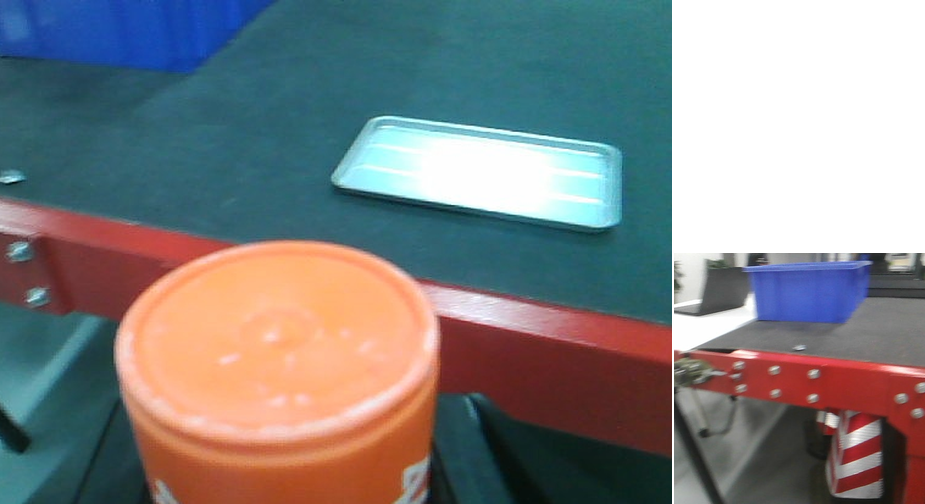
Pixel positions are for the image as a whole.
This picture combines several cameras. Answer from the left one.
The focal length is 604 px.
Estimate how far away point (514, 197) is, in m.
0.509
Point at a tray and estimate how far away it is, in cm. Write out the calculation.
Position in the image: (480, 171)
Edges: (349, 147), (621, 192)
Size in the image = sqrt((621 - 349)^2 + (192 - 147)^2) = 276 px
Real size: about 23.8 cm
Depth = focal length * real size / size in the image = 604 * 23.8 / 276 = 52.1 cm
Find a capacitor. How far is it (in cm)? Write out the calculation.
Position in the image: (279, 368)
Edges: (128, 413), (434, 413)
Size in the image = 434 - 128 = 306 px
Real size: about 3.9 cm
Depth = focal length * real size / size in the image = 604 * 3.9 / 306 = 7.7 cm
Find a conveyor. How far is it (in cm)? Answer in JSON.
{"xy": [201, 135], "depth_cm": 63.9}
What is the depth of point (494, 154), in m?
0.562
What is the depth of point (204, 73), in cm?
75.4
